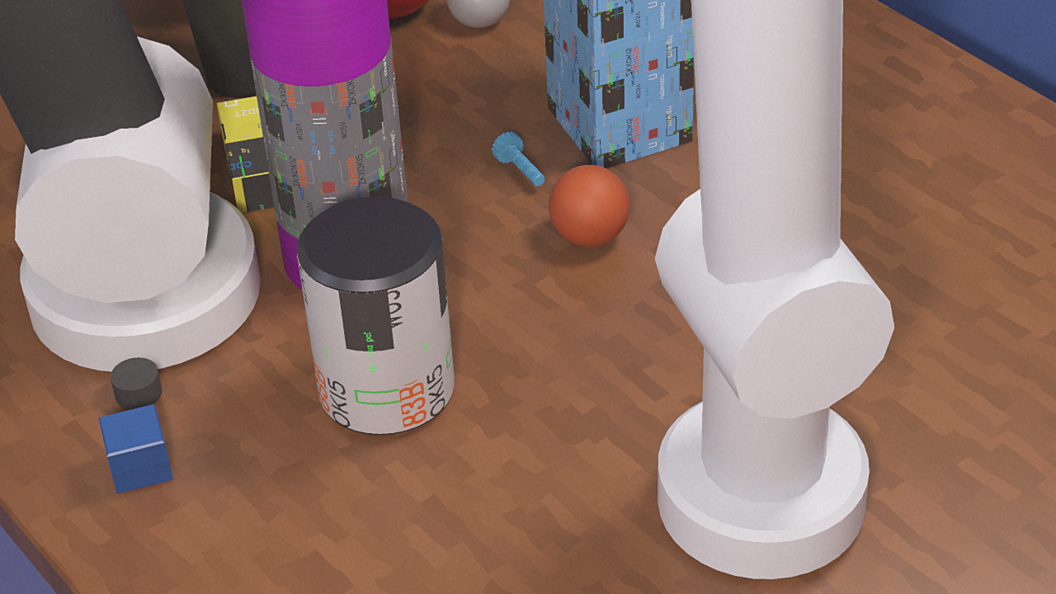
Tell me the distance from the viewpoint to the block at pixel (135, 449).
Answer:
The depth is 41.4in.
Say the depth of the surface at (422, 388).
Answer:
42.4in or so.
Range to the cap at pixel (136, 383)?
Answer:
The depth is 43.7in.
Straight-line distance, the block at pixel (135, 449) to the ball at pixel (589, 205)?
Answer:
My estimate is 11.5in.
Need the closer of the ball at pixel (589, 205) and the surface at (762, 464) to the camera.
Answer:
The surface at (762, 464) is nearer the lens.
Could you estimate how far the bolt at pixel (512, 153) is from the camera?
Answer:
Its depth is about 49.2in.
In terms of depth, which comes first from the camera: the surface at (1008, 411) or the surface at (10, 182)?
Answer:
It's the surface at (1008, 411).
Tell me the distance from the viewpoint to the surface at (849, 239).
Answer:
The camera is 47.1in from the surface at (849, 239).
